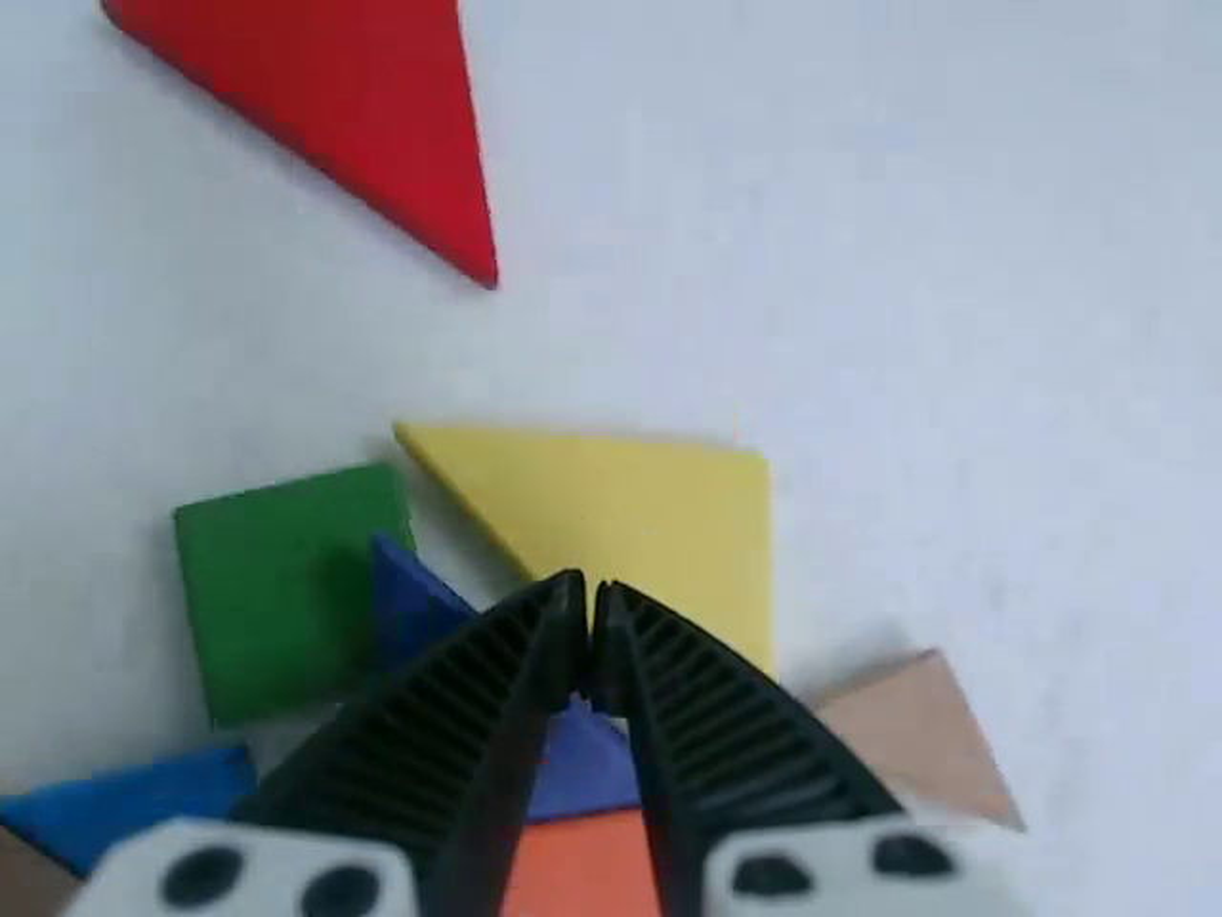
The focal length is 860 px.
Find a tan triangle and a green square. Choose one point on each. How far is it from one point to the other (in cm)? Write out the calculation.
Tan triangle: at (917, 738), depth: about 15.0 cm
Green square: at (289, 583), depth: about 13.8 cm
Difference across the image: about 10.8 cm
Depth difference = 15.0 - 13.8 = 1.2 cm
Straight-line distance = sqrt(difference across the image^2 + depth difference^2) = sqrt(10.8^2 + 1.2^2) = 10.9 cm
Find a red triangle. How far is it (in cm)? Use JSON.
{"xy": [323, 96], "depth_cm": 16.5}
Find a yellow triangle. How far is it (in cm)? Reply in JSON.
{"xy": [623, 516], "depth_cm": 15.2}
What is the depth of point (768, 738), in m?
0.093
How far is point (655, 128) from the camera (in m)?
0.183
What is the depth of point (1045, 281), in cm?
19.2
